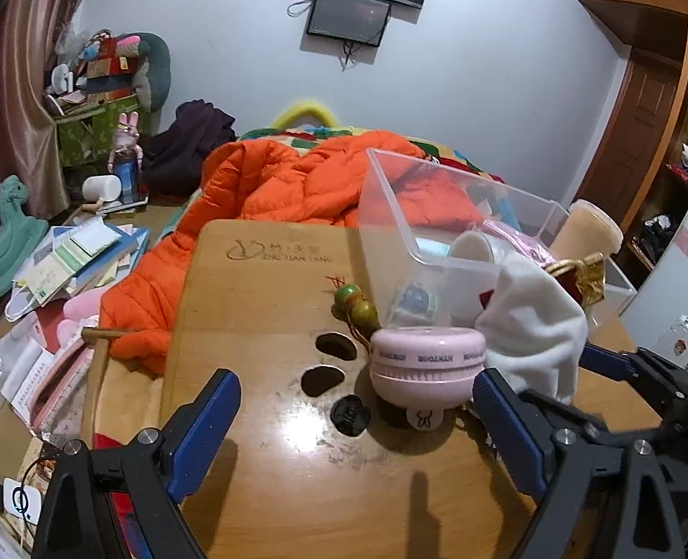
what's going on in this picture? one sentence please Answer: a gripper is over a wooden table with a clear bin and some small items on it, in a cluttered room with a puffy orange jacket behind the table.
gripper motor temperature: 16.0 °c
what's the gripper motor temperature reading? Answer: the gripper motor temperature is 16.0 °c.
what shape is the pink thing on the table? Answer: it's round, like a short, squat cylinder.
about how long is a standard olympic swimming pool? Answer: an olympic swimming pool is 50 meters long.
Could you estimate how far pixel (446, 363) is from the camera? Write numbers in words. Answer: one hundred twenty-five millimetres
what is distance of the white pouch at pixel (537, 325) to the camera
Write numbers in words. Answer: one hundred thirty-eight millimetres
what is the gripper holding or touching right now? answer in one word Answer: nothing
